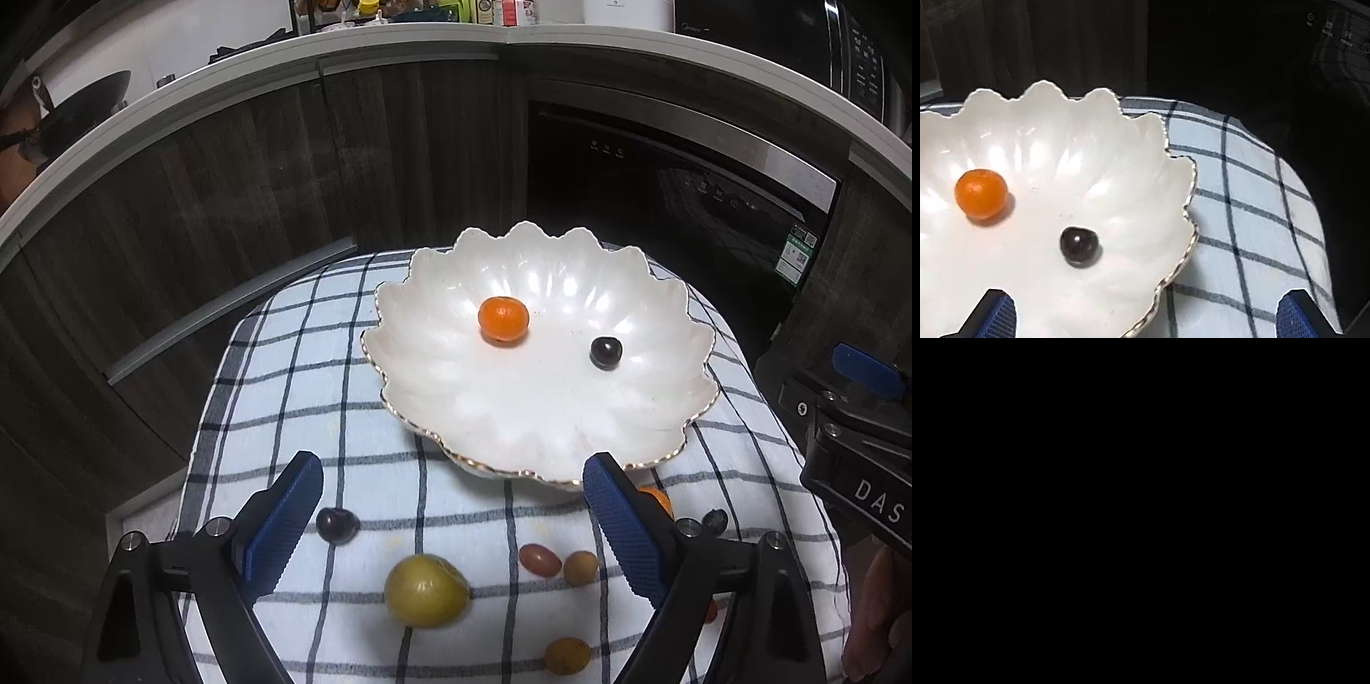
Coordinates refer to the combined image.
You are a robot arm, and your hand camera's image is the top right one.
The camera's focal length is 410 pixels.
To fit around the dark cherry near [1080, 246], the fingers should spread 0.030 meters.
